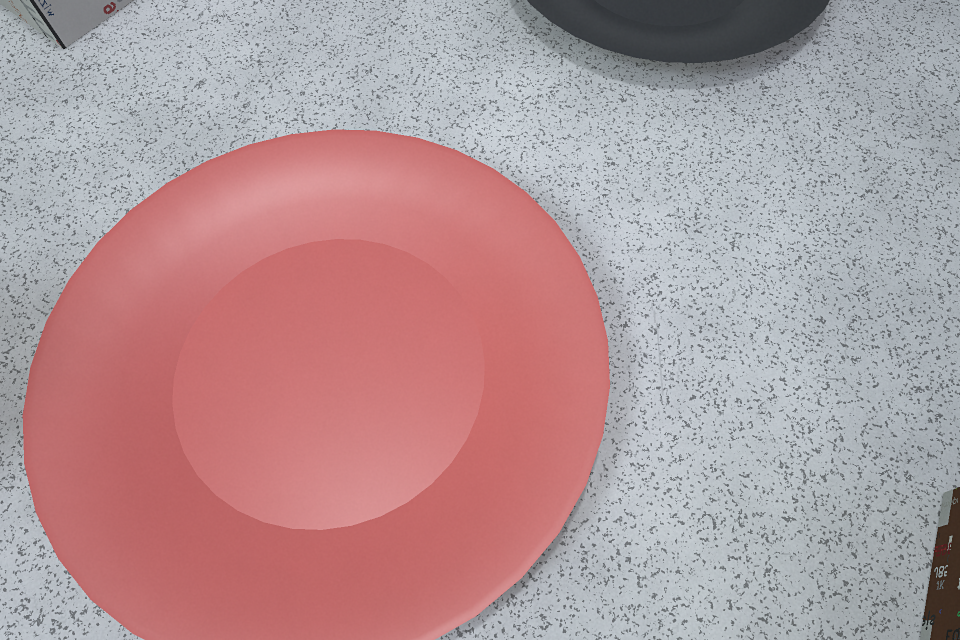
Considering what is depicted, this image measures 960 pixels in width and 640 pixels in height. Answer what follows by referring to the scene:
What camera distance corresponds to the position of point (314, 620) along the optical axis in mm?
204

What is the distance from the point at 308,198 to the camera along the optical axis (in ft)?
0.906

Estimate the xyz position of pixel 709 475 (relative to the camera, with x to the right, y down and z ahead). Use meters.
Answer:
(0.078, 0.053, 0.237)

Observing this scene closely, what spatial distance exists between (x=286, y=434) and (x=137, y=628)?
2.79 inches

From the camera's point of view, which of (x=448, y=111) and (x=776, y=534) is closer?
(x=776, y=534)

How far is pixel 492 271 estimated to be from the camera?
0.859ft

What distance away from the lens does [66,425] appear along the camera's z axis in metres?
0.230

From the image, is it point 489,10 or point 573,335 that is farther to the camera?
point 489,10

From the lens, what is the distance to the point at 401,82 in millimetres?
317

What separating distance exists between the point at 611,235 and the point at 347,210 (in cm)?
10.5

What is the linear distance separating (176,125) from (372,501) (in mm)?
191

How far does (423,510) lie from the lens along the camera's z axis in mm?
226

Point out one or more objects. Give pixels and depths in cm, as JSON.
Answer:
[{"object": "plate", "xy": [317, 395], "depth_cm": 24.7}]

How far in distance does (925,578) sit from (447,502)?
0.154 meters

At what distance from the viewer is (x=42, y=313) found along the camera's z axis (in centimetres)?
26.7

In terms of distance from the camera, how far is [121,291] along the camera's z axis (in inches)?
10.01

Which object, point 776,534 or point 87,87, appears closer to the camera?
point 776,534

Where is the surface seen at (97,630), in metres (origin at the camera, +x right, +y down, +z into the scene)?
(-0.119, 0.096, 0.218)
